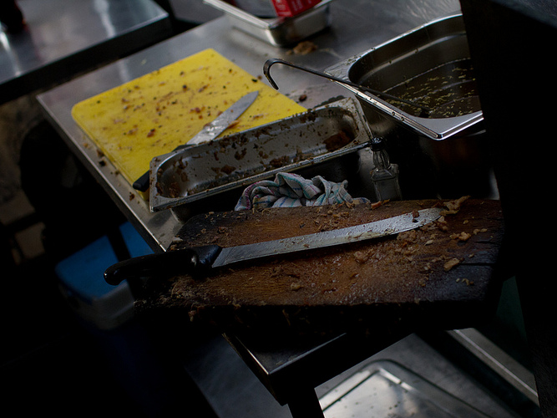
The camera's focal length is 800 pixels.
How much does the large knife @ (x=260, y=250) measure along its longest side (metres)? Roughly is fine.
0.41 m or so.
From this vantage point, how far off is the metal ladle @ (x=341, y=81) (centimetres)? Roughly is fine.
The depth is 114 cm.
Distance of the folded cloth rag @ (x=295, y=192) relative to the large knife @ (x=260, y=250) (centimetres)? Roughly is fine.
Around 15 cm, point to point.
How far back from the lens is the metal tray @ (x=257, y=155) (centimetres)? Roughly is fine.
Its depth is about 122 cm.
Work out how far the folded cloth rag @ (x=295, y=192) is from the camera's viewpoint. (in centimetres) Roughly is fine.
111 cm from the camera.
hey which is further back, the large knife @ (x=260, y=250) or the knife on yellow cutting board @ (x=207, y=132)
The knife on yellow cutting board.
